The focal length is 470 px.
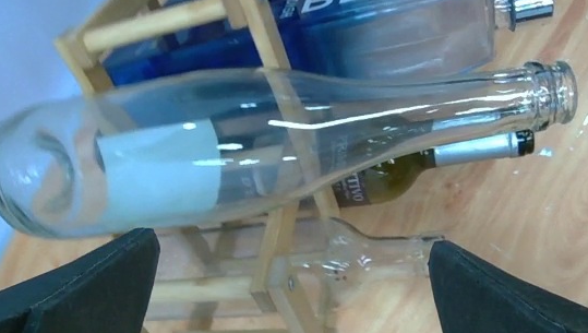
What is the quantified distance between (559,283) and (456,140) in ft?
0.829

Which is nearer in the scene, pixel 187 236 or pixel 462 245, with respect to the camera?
pixel 187 236

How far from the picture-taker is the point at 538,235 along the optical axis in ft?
1.323

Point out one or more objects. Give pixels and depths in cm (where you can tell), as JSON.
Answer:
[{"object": "dark capped bottle", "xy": [451, 154]}, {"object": "white label", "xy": [164, 176], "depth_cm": 24.8}]

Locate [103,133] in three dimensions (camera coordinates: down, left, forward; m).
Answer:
(-0.018, 0.106, 0.261)

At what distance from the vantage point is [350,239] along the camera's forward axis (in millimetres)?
311

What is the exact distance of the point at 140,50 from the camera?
34.2 centimetres

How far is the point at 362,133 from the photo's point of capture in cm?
22.5

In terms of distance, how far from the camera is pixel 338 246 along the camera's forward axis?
1.010 ft

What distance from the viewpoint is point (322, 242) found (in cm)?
31.0

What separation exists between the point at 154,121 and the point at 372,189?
0.175m

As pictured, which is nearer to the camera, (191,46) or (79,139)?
(79,139)

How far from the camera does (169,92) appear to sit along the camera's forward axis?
25.4cm

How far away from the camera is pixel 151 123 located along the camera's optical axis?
252 millimetres

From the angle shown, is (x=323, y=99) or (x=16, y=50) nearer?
(x=323, y=99)

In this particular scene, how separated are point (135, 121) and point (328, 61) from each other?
0.127 m

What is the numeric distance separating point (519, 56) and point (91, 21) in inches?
13.78

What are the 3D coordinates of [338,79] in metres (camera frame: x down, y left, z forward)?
(-0.043, -0.022, 0.238)
